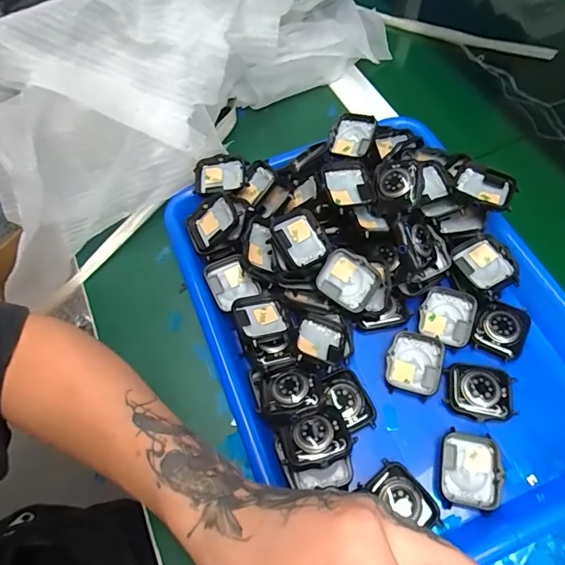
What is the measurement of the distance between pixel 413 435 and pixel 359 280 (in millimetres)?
115

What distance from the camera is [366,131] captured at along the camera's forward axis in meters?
0.394

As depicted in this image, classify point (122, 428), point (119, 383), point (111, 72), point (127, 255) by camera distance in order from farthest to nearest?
point (127, 255) → point (111, 72) → point (119, 383) → point (122, 428)

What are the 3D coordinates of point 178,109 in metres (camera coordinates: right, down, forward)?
(-0.082, -0.138, 0.355)

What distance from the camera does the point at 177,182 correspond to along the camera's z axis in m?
0.383

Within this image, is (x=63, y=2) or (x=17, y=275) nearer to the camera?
(x=63, y=2)

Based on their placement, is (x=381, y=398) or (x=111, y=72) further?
(x=111, y=72)

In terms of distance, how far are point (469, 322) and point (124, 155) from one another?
0.310 meters

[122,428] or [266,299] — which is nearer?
[122,428]

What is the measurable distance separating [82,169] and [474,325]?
0.354m

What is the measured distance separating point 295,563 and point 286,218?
22.6 centimetres

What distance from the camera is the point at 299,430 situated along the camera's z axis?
0.292 meters

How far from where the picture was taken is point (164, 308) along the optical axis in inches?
14.49

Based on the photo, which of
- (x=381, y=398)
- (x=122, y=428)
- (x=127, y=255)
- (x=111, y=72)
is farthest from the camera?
(x=127, y=255)

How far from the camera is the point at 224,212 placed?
0.365 metres

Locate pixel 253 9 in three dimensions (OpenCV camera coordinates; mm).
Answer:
(-25, -232, 380)

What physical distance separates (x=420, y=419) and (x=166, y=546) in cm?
18.6

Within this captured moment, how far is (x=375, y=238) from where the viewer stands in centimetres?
35.2

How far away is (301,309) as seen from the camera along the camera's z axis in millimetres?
331

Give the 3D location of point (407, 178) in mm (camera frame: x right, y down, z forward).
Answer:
(94, -79, 337)

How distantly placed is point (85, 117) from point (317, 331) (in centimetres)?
24.8

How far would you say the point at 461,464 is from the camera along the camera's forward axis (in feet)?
0.958

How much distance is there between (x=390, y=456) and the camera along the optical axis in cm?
30.1
